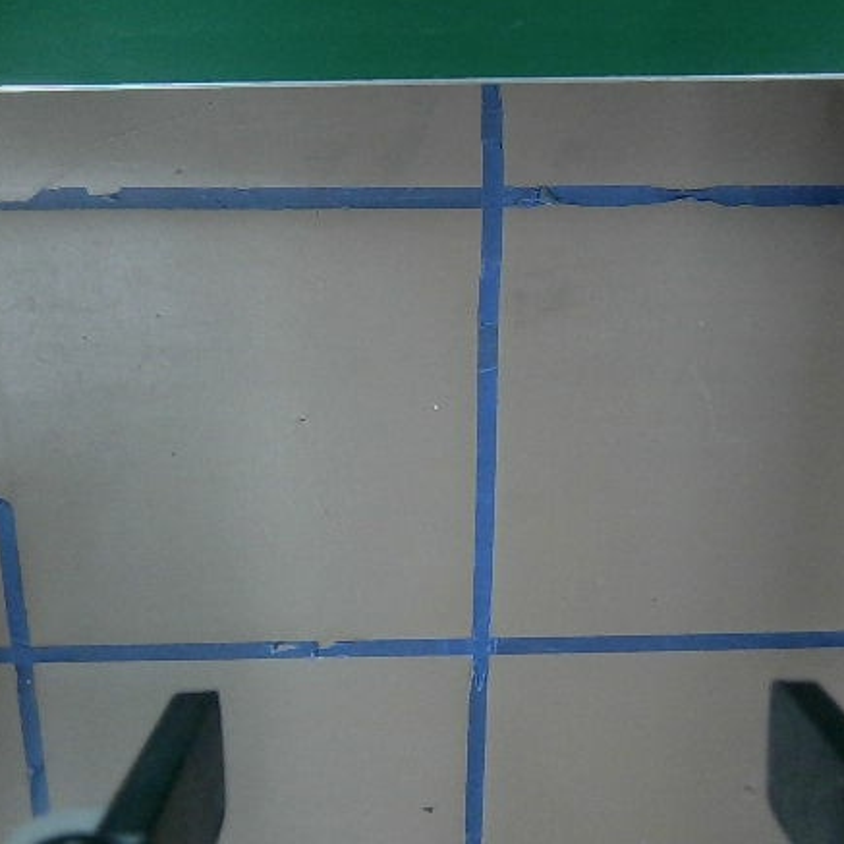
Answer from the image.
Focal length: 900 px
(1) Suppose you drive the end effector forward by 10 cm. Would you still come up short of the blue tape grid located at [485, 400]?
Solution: Yes.
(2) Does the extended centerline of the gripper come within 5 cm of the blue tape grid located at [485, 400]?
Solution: Yes.
